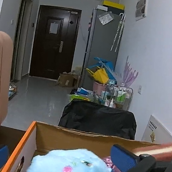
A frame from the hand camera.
Estimate how far from the lens the cardboard box at (82, 140) is. Answer in metres. Just the number.
0.30
Quick one: depth of the blue plush toy at (68, 170)? Answer in metres. Just the number.
0.13
Which is the far one, the spot at pixel (56, 161) or the spot at pixel (23, 22)?
spot at pixel (23, 22)
Of the spot at pixel (14, 11) and the spot at pixel (3, 12), is the latter farther from the camera?
nope
how far away is the spot at pixel (82, 55) from the camera in this shot
Answer in metres. Just the number.
4.51
